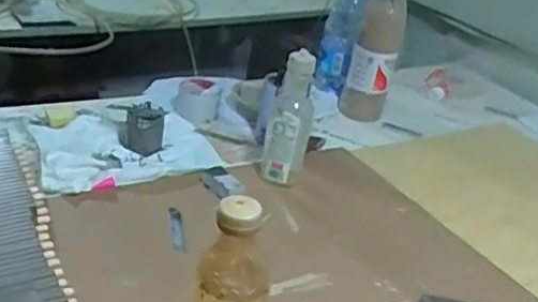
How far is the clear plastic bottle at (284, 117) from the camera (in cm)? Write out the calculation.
Edges: (307, 50), (277, 184)
True size ≈ 20.9 cm
Size in the image = √((307 − 277)² + (184 − 50)²) = 137 px
Focal length ≈ 630 px
Distance = focal length × true size / size in the image = 630 × 20.9 / 137 = 96.1 cm
